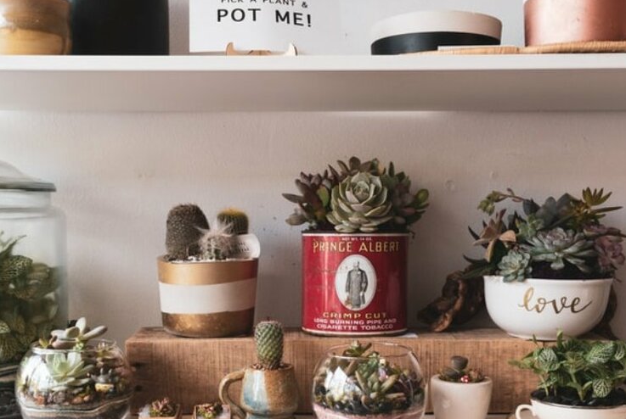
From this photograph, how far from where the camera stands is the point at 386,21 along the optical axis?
0.74 metres

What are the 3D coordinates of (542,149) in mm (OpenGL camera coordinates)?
(280, 73, -870)

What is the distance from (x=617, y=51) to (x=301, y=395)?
0.46 meters

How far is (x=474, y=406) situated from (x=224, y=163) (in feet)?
1.33

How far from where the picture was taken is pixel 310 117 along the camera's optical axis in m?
0.87

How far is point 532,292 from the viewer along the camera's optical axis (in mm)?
724

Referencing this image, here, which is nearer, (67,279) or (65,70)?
(65,70)

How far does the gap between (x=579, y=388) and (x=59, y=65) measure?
21.7 inches

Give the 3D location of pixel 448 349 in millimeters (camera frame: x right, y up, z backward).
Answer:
(140, -145, -741)

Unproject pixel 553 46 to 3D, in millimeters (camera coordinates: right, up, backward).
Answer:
(216, 147, -639)

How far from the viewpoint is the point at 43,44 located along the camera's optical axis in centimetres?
66

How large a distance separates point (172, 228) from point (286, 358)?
0.60 ft

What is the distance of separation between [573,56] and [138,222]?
1.74ft

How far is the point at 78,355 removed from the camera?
0.66 meters

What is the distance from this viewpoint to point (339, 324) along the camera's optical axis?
2.43ft

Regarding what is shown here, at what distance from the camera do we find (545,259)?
2.39 ft

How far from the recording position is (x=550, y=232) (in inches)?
29.1

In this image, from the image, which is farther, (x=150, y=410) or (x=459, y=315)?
(x=459, y=315)

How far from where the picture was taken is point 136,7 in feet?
2.37

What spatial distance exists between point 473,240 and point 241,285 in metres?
0.30

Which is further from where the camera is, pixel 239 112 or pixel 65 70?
pixel 239 112
